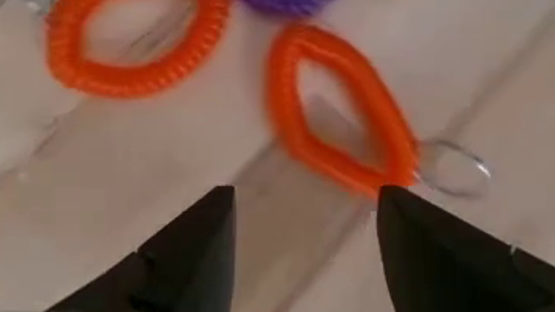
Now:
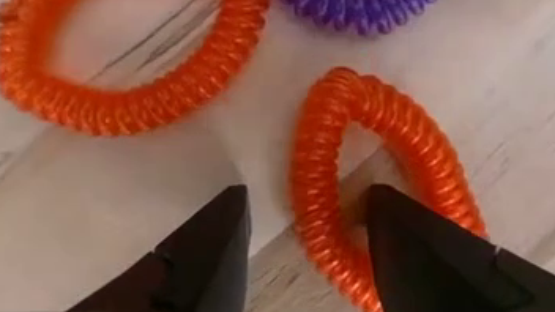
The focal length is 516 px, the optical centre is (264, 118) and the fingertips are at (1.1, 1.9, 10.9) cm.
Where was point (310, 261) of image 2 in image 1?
[293, 159]
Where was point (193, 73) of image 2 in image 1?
[184, 51]
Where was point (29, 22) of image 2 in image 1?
[68, 25]
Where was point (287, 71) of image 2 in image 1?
[246, 46]
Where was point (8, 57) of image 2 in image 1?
[56, 49]
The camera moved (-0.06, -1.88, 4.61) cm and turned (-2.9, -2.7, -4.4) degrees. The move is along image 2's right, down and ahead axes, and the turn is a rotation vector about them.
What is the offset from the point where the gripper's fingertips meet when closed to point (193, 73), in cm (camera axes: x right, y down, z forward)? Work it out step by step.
Same point in image 1: (184, 51)
Lens distortion: small
Without the rotation = (184, 51) rotated by (2.9, 2.7, 4.4) degrees = (215, 20)
Disparity in y = 20 - 73 = -53 px
Pixels from centre = 20 - 118 = -98 px
Depth = (focal length × move down - pixels from centre × move ahead) / disparity = (516 × (-1.88) - (-98) × 4.61) / (-53) = (-970.08 - (-451.78)) / (-53) = -518.3 / (-53) = 9.8 cm
Right of the camera = (x - centre x) × depth / focal length = (193 - 264) × 9.8 / 516 = -1.3 cm
Down from the camera = (y - centre y) × depth / focal length = (73 - 118) × 9.8 / 516 = -0.9 cm
Offset = (right, down, depth) - fingertips = (-1.3, -0.9, 9.8) - (1.1, 1.9, 10.9) = (-2.4, -2.8, -1.1) cm
Between the fingers? no
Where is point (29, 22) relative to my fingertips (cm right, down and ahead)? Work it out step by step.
Same point in image 1: (68, 25)
Lens distortion: small
Without the rotation = (68, 25) rotated by (2.9, 2.7, 4.4) degrees = (102, -14)
Disparity in x = 102 - 29 = 73 px
Pixels from centre = 102 - 264 = -162 px
Depth = (focal length × move right - pixels from centre × move ahead) / disparity = (516 × (-0.06) - (-162) × 4.61) / 73 = (-30.96 - (-746.82)) / 73 = 715.86 / 73 = 9.8 cm
Right of the camera = (x - centre x) × depth / focal length = (29 - 264) × 9.8 / 516 = -4.5 cm
Down from the camera = (y - centre y) × depth / focal length = (22 - 118) × 9.8 / 516 = -1.8 cm
Offset = (right, down, depth) - fingertips = (-4.5, -1.8, 9.8) - (1.1, 1.9, 10.9) = (-5.6, -3.7, -1.1) cm
Between the fingers? no
